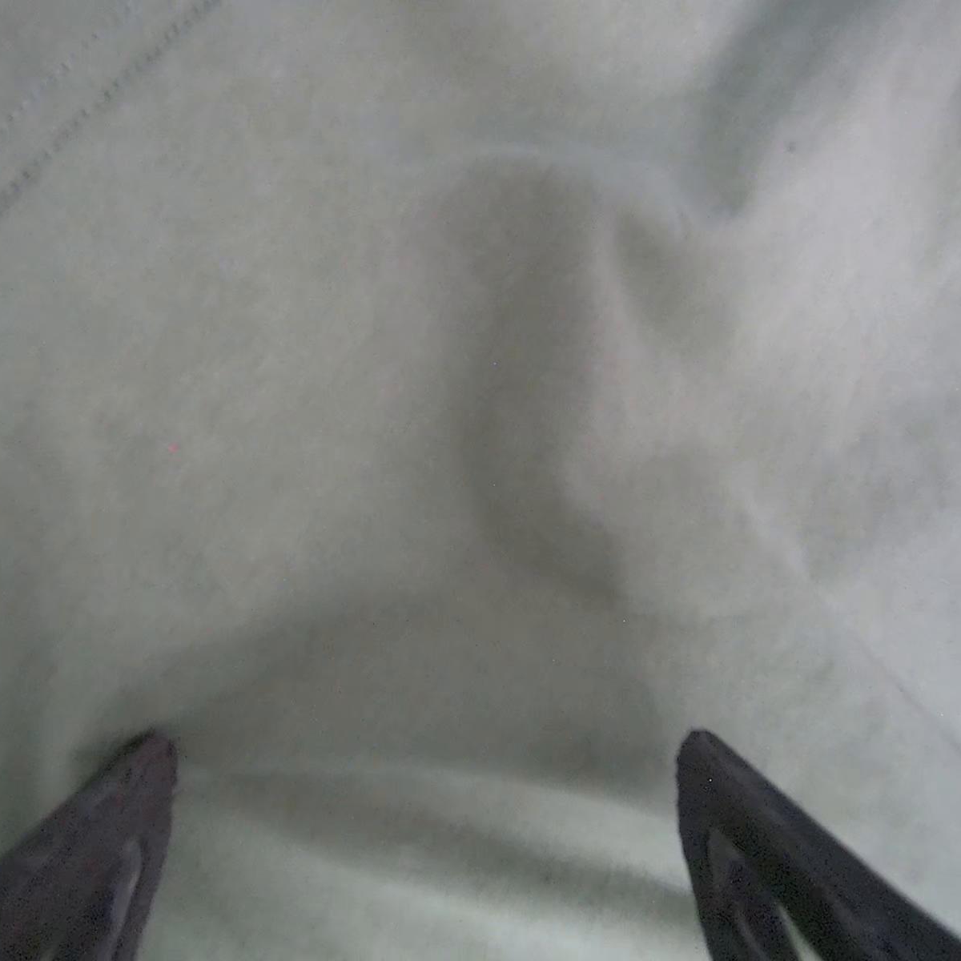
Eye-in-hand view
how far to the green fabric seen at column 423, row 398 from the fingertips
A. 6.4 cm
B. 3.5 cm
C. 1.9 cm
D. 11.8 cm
A
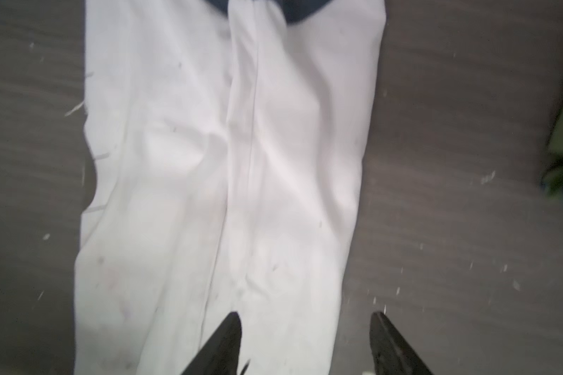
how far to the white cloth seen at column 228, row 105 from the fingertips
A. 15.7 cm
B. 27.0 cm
A
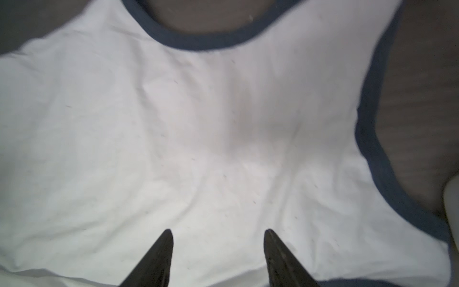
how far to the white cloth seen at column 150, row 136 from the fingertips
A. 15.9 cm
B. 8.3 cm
A
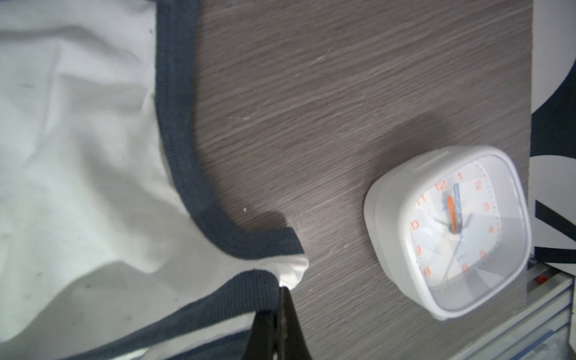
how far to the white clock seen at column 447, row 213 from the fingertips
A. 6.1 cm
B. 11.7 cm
B
